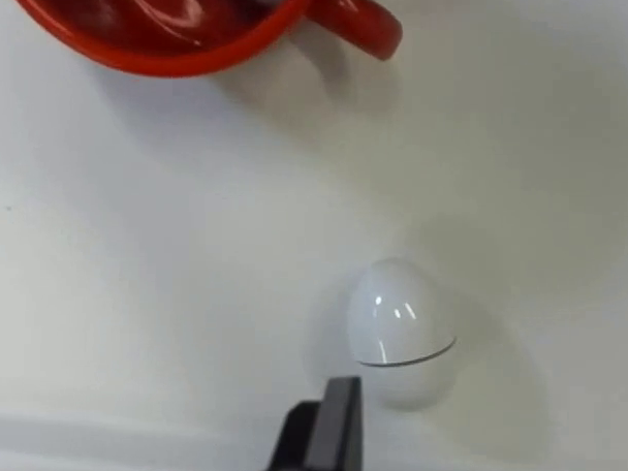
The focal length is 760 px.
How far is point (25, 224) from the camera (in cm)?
28.4
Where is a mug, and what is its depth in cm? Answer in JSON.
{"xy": [161, 62], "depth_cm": 19.3}
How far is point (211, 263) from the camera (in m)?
0.289
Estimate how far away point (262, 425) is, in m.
0.308
